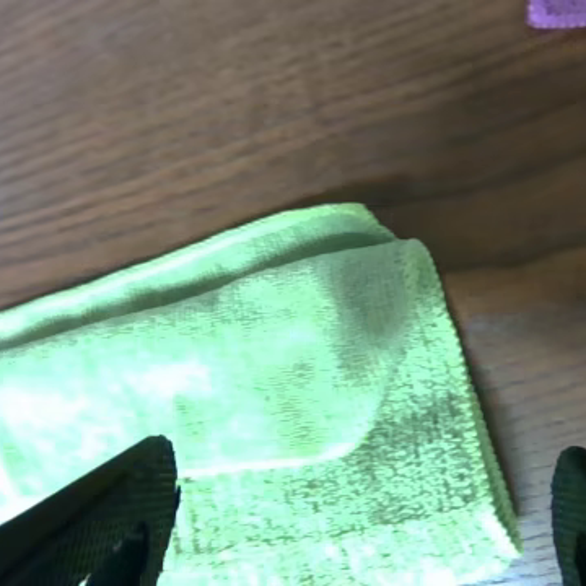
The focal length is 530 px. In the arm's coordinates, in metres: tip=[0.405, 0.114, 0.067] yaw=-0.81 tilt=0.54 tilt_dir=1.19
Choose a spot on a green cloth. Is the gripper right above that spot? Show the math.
Green cloth: pixel (261, 347)
Going straight down, the gripper lands at: (417, 420)
Gap right in the image ≈ -0.047 m
Gap up in the image ≈ 0.021 m
Image right, in the arm's axes = (cos(yaw), sin(yaw)) = (cos(-0.81), sin(-0.81)) = (0.689, -0.724)
Image up, in the arm's axes = (-sin(yaw), cos(yaw)) = (0.724, 0.689)
Move = gap right * image right + gap up * image up = -0.047 * (0.689, -0.724) + 0.021 * (0.724, 0.689) = (-0.017, 0.048) m
Target = tip + move = (0.405, 0.114) + (-0.017, 0.048) = (0.388, 0.162) m
Distance to move = sqrt((-0.017)^2 + 0.048^2) = 0.051 m
Lined up (within 0.02 m)? 0.051 >= 0.02, so no
